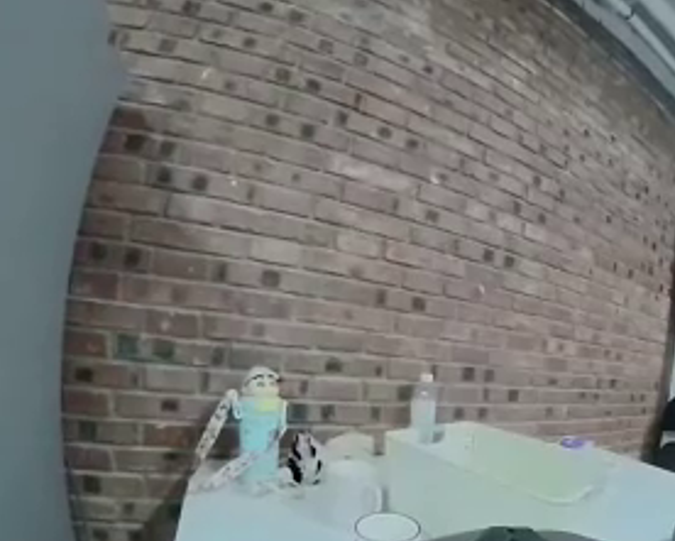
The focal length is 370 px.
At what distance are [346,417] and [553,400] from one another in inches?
27.71

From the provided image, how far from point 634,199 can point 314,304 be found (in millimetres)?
1342

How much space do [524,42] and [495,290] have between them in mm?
897

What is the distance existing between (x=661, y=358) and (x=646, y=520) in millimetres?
1124

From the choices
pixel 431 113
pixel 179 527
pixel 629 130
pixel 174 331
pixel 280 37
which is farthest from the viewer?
pixel 629 130

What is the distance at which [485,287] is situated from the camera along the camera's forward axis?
39.36 inches

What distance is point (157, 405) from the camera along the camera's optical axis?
796 mm

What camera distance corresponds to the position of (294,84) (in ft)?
3.06

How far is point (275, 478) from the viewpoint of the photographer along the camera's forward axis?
64.1 centimetres

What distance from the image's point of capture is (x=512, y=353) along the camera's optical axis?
99.9cm

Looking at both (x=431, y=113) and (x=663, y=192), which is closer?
(x=431, y=113)

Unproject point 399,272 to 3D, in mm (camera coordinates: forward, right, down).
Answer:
(947, 153, 4)

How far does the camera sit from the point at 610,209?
3.825 feet

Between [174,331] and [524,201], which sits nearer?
[174,331]

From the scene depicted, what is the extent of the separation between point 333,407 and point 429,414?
9.19 inches

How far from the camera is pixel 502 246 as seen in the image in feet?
3.37

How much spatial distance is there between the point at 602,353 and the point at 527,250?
53.4 cm

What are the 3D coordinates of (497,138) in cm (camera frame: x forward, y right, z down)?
(105.9, 45.3, -42.4)

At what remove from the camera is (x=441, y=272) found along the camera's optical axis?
0.97 metres

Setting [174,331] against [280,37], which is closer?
[174,331]

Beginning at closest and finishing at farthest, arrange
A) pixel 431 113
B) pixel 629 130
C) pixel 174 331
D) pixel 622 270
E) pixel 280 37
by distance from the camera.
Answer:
pixel 174 331
pixel 280 37
pixel 431 113
pixel 622 270
pixel 629 130

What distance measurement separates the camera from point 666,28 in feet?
3.48

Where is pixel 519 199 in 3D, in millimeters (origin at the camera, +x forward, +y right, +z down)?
(1056, 536, -240)
